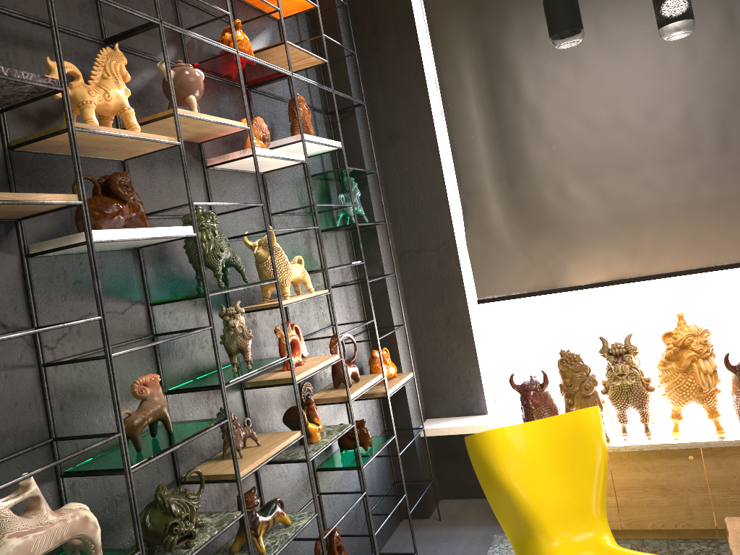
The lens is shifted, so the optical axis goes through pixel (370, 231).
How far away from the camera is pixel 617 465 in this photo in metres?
3.42

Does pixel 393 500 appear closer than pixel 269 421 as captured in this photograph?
No

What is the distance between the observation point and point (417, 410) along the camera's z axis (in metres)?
4.31

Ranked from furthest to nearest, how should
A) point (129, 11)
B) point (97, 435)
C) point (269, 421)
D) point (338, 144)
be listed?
point (338, 144), point (269, 421), point (129, 11), point (97, 435)

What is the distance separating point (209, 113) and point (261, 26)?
0.90 metres

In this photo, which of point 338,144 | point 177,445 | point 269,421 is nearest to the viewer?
point 177,445

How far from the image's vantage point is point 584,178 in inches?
158

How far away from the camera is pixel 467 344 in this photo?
4.32 m

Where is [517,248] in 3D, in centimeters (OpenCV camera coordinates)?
(96, 12, 417)

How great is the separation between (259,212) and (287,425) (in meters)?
1.05

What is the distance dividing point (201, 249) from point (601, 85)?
2.74 metres

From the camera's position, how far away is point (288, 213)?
3.52 meters

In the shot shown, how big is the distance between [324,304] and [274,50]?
1447mm

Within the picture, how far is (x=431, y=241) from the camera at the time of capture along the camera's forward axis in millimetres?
4389

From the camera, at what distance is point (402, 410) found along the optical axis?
165 inches

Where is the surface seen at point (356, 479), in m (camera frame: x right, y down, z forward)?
(-0.08, 1.44, 3.71)

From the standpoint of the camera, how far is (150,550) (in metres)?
2.01

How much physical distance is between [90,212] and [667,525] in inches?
126

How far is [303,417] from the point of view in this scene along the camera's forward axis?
2894 millimetres

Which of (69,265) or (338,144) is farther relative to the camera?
(338,144)

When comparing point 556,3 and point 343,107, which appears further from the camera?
point 343,107

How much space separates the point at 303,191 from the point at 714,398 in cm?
245

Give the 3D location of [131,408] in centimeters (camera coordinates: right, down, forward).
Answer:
(-83, 62, 223)
